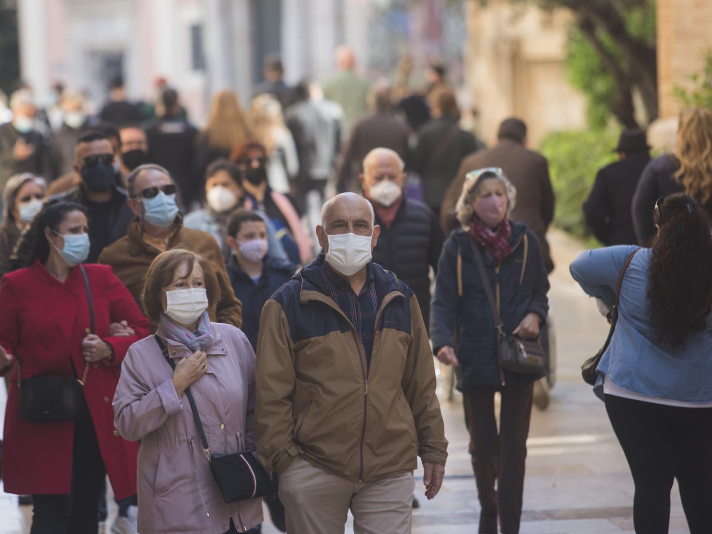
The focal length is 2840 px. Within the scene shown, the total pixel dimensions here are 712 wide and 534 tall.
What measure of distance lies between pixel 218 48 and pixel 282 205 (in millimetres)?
50192

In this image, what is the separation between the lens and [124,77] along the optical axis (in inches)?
2927

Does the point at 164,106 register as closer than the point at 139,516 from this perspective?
No

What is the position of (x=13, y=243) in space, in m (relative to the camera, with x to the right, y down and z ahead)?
(-1.88, -0.13, 15.58)

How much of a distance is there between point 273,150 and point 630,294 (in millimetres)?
20197

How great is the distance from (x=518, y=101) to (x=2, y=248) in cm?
4106

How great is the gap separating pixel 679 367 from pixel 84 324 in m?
2.52

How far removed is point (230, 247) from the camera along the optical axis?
14602 millimetres

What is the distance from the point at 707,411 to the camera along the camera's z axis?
11217mm

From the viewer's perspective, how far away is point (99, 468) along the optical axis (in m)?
12.0

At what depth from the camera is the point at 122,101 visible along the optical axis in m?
34.1

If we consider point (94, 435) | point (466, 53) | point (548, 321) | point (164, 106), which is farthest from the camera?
point (466, 53)

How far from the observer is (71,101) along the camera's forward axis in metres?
31.1

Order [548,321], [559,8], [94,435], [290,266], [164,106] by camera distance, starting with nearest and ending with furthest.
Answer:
[94,435]
[290,266]
[548,321]
[164,106]
[559,8]

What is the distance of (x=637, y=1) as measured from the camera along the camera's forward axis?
132 ft

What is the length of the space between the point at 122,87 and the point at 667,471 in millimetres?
24382

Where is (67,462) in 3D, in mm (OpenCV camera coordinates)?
(-1189, 806, 11705)

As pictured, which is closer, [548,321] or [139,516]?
[139,516]

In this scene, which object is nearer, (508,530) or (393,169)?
(508,530)

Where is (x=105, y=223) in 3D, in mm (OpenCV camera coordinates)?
(-1310, -226, 14850)

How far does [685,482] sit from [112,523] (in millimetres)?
4087

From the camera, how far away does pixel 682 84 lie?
28922mm

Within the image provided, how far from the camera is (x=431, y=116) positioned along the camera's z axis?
108 feet
